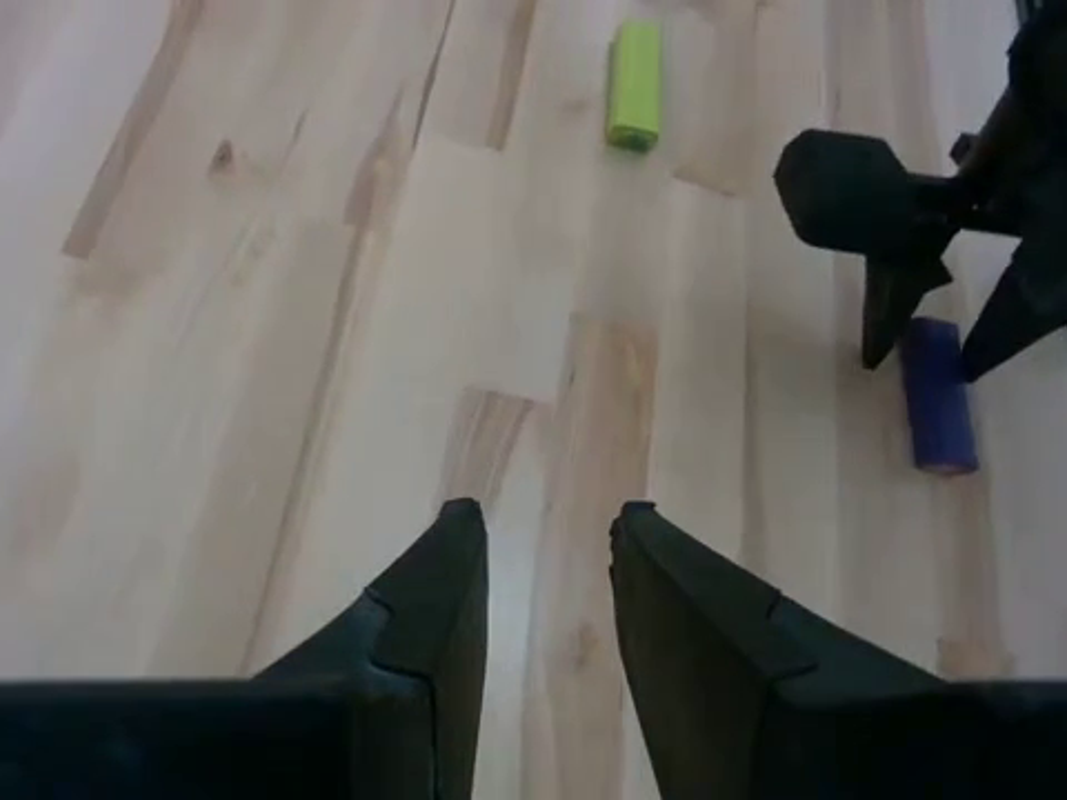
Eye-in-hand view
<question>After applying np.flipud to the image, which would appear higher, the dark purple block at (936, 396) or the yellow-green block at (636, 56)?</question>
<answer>The dark purple block.</answer>
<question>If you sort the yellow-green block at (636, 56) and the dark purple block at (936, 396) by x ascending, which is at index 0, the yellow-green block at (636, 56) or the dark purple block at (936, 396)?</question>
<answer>The yellow-green block.</answer>
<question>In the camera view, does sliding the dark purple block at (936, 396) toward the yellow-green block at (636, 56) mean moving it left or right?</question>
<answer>Left.</answer>
